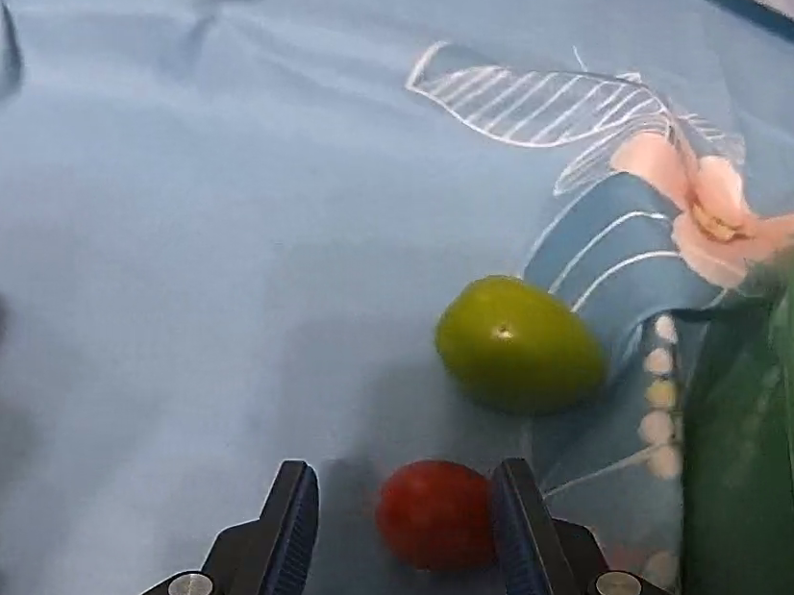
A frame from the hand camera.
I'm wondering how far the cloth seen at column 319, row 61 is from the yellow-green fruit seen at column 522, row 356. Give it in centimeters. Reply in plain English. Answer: About 13.4 cm apart.
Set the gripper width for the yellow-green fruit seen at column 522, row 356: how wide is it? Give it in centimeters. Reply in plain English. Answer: Maybe 4.1 cm.
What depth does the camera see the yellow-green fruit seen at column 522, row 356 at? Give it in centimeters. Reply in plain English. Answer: It's 14.3 cm away.
